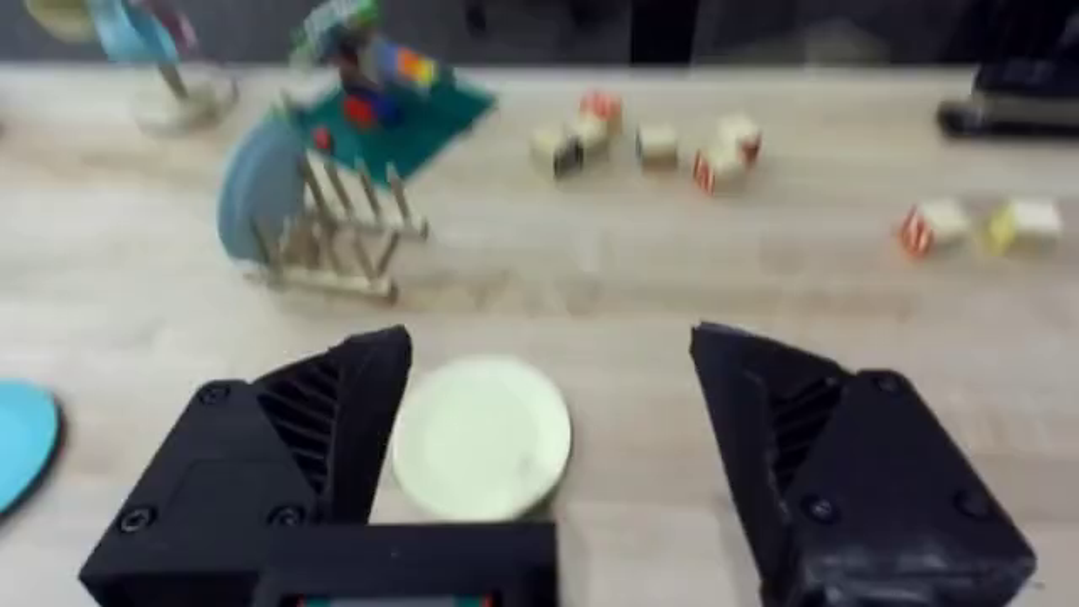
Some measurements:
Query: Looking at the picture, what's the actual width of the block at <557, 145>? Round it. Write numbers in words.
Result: Five centimetres.
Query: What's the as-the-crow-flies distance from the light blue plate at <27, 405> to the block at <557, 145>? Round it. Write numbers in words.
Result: Forty-three centimetres.
